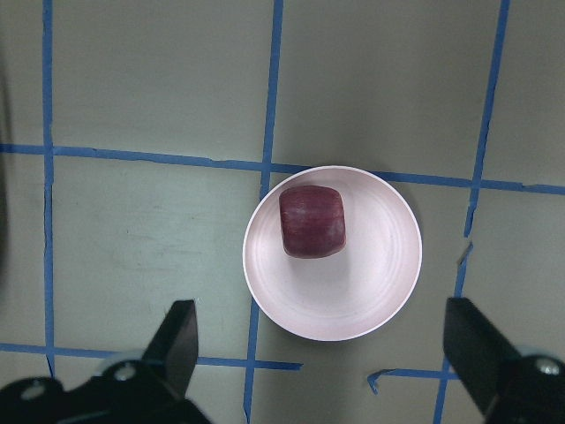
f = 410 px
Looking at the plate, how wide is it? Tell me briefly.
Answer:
Maybe 0.193 m.
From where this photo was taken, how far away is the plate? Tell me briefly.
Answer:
0.476 m, roughly.
